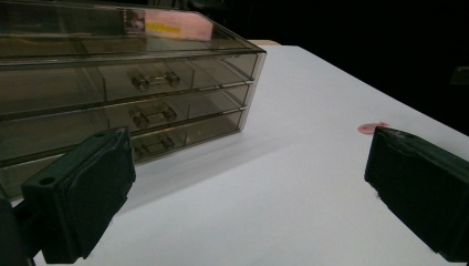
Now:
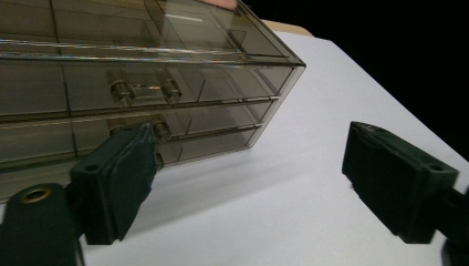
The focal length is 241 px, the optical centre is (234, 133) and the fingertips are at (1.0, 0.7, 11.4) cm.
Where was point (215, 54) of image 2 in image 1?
[193, 51]
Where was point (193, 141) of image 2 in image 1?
[193, 125]
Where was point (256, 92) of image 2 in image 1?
[232, 79]
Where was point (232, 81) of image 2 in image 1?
[213, 70]
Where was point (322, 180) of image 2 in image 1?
[306, 147]
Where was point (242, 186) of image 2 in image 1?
[240, 157]
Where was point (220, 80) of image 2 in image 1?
[205, 71]
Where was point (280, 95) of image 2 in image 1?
[253, 80]
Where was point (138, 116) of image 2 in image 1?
[151, 102]
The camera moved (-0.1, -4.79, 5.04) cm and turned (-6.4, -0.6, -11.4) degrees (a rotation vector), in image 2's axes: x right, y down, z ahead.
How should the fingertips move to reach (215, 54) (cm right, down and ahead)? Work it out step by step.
In image 1: (193, 51)
Lens distortion: small
Corrected for the turn = (193, 51) rotated by (6.4, 0.6, 11.4) degrees = (214, 13)
Disparity in y = 13 − 54 = -41 px
Pixels from centre = 13 − 133 = -120 px
Depth = (focal length × move down − pixels from centre × move ahead) / disparity = (241 × (-4.79) − (-120) × 5.04) / (-41) = (-1154.39 − (-604.8)) / (-41) = -549.59 / (-41) = 13.4 cm
Right of the camera = (x − centre x) × depth / focal length = (215 − 234) × 13.4 / 241 = -1.1 cm
Down from the camera = (y − centre y) × depth / focal length = (54 − 133) × 13.4 / 241 = -4.4 cm
Offset = (right, down, depth) − fingertips = (-1.1, -4.4, 13.4) − (1.0, 0.7, 11.4) = (-2.1, -5.1, 2.0) cm
Between the fingers? no
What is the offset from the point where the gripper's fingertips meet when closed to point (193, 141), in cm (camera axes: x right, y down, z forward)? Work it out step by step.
In image 1: (193, 125)
Lens distortion: small
Corrected for the turn = (193, 125) rotated by (6.4, 0.6, 11.4) degrees = (200, 90)
Disparity in y = 90 − 141 = -51 px
Pixels from centre = 90 − 133 = -43 px
Depth = (focal length × move down − pixels from centre × move ahead) / disparity = (241 × (-4.79) − (-43) × 5.04) / (-51) = (-1154.39 − (-216.72)) / (-51) = -937.67 / (-51) = 18.4 cm
Right of the camera = (x − centre x) × depth / focal length = (193 − 234) × 18.4 / 241 = -3.1 cm
Down from the camera = (y − centre y) × depth / focal length = (141 − 133) × 18.4 / 241 = 0.6 cm
Offset = (right, down, depth) − fingertips = (-3.1, 0.6, 18.4) − (1.0, 0.7, 11.4) = (-4.1, -0.1, 7.0) cm
Between the fingers? no
